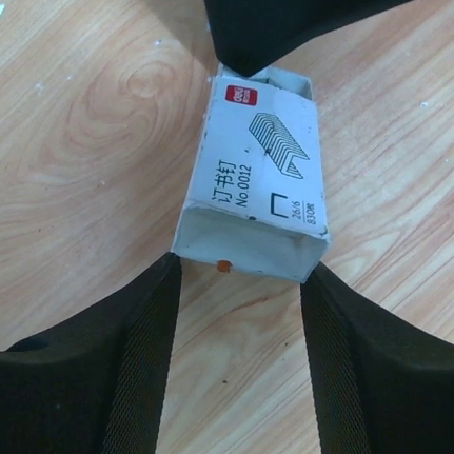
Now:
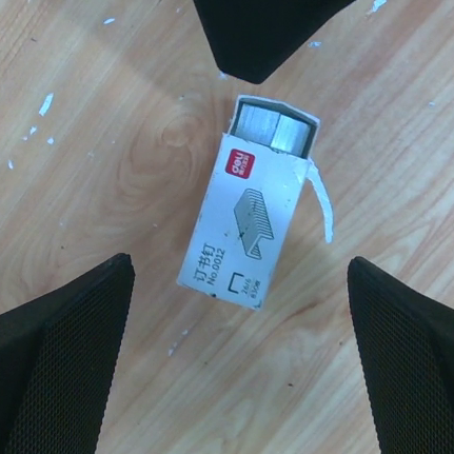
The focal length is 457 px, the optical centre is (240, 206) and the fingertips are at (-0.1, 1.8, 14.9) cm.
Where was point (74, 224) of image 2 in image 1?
[5, 165]
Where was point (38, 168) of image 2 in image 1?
out of view
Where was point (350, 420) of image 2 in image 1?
[282, 427]
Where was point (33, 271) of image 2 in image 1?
out of view
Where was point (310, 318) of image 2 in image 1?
[259, 313]
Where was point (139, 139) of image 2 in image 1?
[100, 81]
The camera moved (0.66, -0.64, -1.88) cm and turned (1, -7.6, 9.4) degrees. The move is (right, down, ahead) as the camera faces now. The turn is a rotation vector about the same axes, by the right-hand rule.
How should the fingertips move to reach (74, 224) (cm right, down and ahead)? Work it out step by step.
In image 1: (5, 165)
Lens distortion: small
Corrected for the turn = (5, 165) rotated by (-1, 7.6, -9.4) degrees = (74, 207)
Disparity in y = 207 - 224 = -17 px
Pixels from centre = 207 - 206 = 1 px
Depth = (focal length · move down - pixels from centre · move ahead) / disparity = (457 · (-0.64) - 1 · (-1.88)) / (-17) = (-292.48 - (-1.88)) / (-17) = -290.6 / (-17) = 17.1 cm
Right of the camera = (x - centre x) · depth / focal length = (74 - 240) · 17.1 / 457 = -6.2 cm
Down from the camera = (y - centre y) · depth / focal length = (224 - 206) · 17.1 / 457 = 0.7 cm
From the fingertips = (right, down, depth) - fingertips = (-6.2, 0.7, 17.1) - (-0.1, 1.8, 14.9) = (-6.1, -1.1, 2.2) cm
Between the fingers? no
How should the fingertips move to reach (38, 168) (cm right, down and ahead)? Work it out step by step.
In image 1: out of view, so can't triangulate
Depth ≈ 17.0 cm
Right of the camera = (x - centre x) · depth / focal length = (38 - 240) · 17.0 / 457 = -7.5 cm
Down from the camera = (y - centre y) · depth / focal length = (168 - 206) · 17.0 / 457 = -1.4 cm
From the fingertips = (right, down, depth) - fingertips = (-7.5, -1.4, 17.0) - (-0.1, 1.8, 14.9) = (-7.4, -3.2, 2.1) cm
Between the fingers? no
